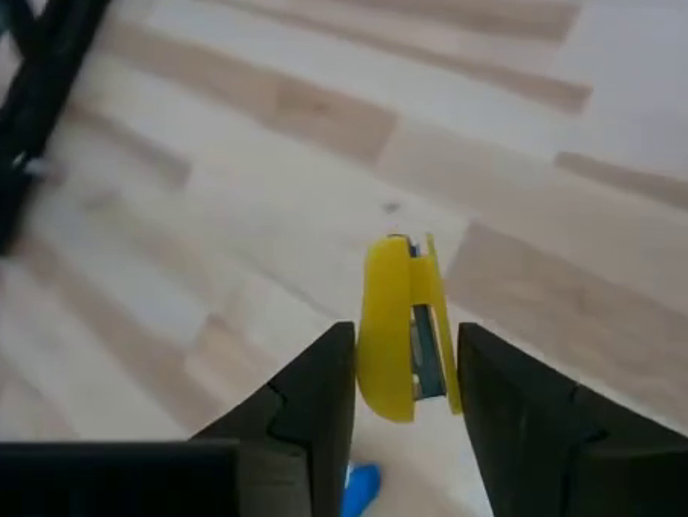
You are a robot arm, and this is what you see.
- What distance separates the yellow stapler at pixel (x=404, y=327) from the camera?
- 102 mm.
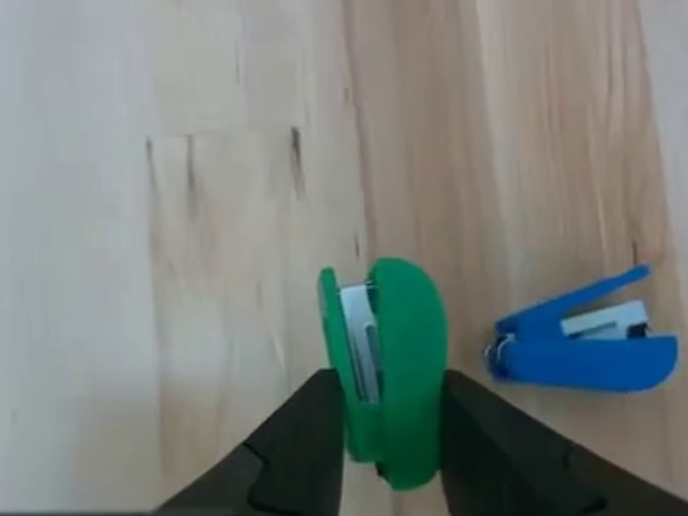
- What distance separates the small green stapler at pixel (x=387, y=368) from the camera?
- 104 mm.
